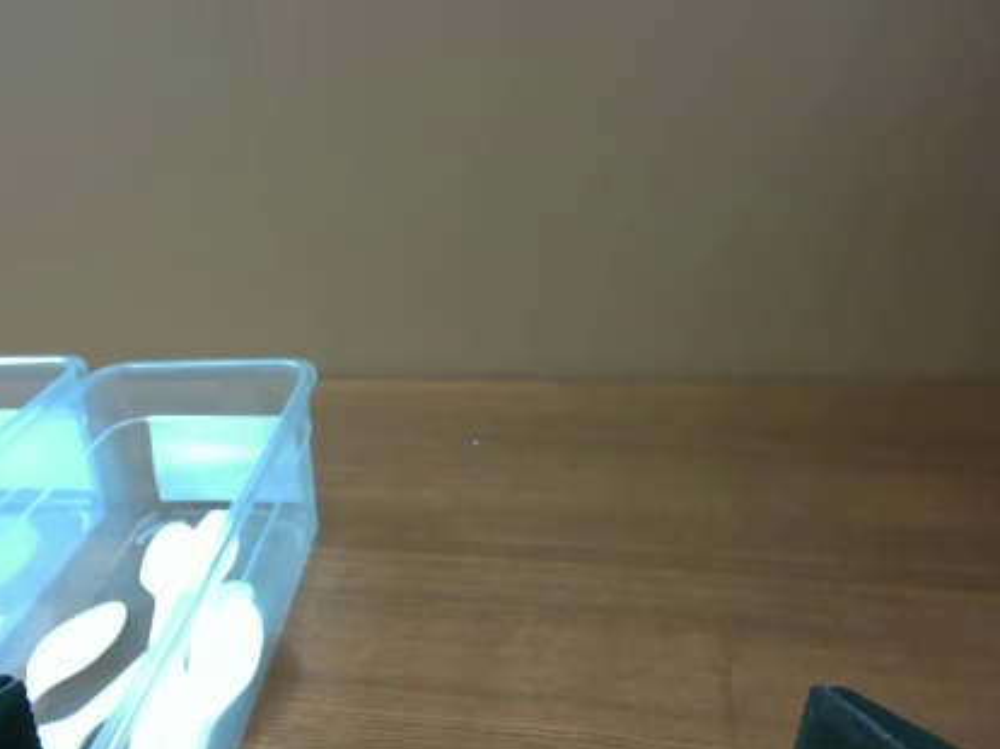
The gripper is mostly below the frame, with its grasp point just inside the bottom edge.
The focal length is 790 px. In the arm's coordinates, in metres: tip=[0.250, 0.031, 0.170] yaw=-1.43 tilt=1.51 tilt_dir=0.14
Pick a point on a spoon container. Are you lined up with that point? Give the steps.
Spoon container: at (283, 523)
Going straight down, the gripper lands: below the picture
Error right in the picture ≈ -0.076 m
Error up in the picture ≈ 0.255 m
Picture right, in the arm's axes = (cos(yaw), sin(yaw)) = (cos(-1.43), sin(-1.43)) = (0.140, -0.990)
Picture up, in the arm's axes = (-sin(yaw), cos(yaw)) = (0.990, 0.140)
Move = error right × picture right + error up × picture up = -0.076 × (0.140, -0.990) + 0.255 × (0.990, 0.140) = (0.242, 0.111) m
New position = tip + move = (0.250, 0.031) + (0.242, 0.111) = (0.492, 0.142) m
Distance to move = √(0.242² + 0.111²) = 0.266 m
Lined up (within 0.02 m)? 0.266 ≥ 0.02, so no
